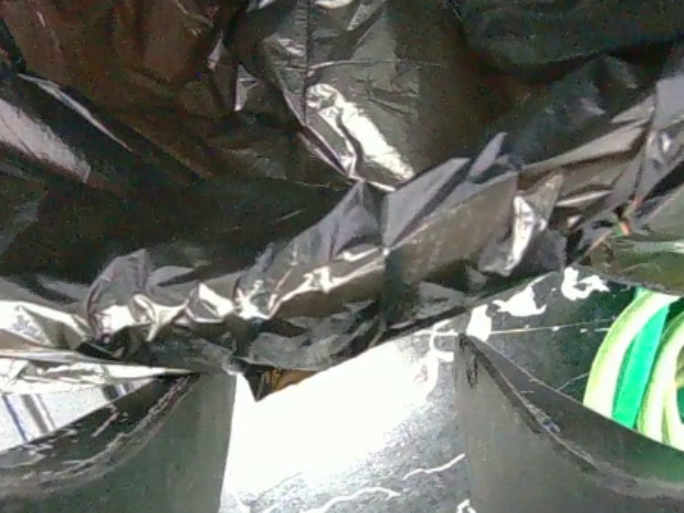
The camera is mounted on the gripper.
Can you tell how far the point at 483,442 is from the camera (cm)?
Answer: 11.3 cm.
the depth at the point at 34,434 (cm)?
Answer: 36.9 cm.
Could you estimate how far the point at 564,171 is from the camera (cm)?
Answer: 6.5 cm.
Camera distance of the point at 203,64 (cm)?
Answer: 23.4 cm.
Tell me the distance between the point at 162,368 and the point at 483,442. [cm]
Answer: 6.3 cm.
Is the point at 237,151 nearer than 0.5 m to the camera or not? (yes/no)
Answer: Yes.
